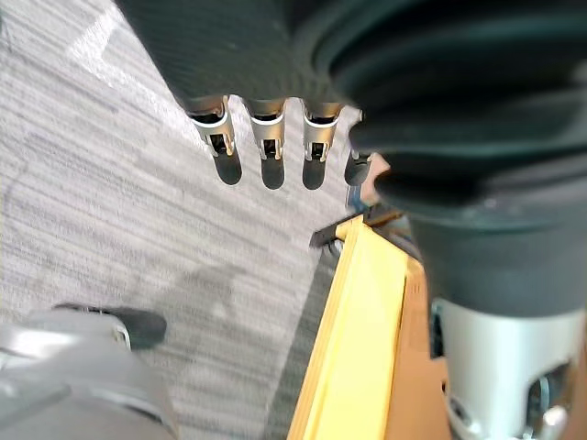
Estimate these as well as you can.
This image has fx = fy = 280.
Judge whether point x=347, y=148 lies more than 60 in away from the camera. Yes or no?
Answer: No
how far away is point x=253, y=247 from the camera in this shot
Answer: 27.2 in
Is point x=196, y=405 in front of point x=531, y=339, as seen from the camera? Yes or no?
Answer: No
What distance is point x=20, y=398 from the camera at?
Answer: 5.6 in
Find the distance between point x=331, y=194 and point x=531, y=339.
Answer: 32.2 in
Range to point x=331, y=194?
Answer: 33.9 in
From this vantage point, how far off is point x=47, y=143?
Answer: 20.7 in
